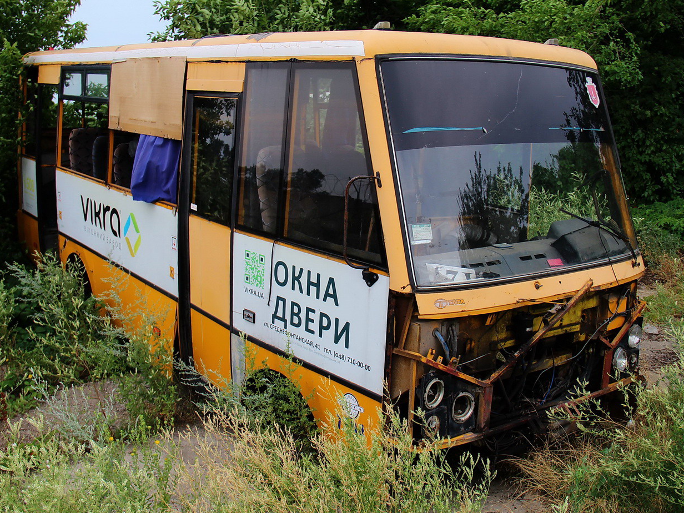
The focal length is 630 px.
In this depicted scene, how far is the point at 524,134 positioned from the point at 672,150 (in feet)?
24.8

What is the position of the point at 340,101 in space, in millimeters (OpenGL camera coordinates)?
(-10, 888, -3615)

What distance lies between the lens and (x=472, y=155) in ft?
11.8

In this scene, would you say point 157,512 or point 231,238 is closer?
point 157,512

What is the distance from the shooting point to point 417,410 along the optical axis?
10.6 feet

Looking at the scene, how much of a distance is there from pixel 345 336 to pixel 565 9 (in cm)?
687

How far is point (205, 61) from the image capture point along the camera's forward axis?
4863 millimetres

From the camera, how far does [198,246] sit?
4961 millimetres

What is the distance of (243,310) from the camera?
4467 mm

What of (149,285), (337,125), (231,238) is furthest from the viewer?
(149,285)

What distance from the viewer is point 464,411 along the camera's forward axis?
346 cm

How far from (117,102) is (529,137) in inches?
161

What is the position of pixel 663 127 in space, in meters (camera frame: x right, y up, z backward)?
(5.21, 2.09, -10.10)

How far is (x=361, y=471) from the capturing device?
9.32 feet

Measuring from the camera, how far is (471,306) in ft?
10.8

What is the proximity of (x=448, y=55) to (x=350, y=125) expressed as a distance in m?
0.70

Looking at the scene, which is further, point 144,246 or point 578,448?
point 144,246

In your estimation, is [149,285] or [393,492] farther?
[149,285]

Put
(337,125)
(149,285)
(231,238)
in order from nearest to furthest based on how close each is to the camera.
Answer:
1. (337,125)
2. (231,238)
3. (149,285)

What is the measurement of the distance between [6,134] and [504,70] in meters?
7.15

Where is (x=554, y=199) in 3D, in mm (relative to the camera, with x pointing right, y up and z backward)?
(1373, 371, -4038)

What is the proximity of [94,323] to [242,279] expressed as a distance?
2818 mm

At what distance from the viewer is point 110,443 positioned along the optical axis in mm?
3732
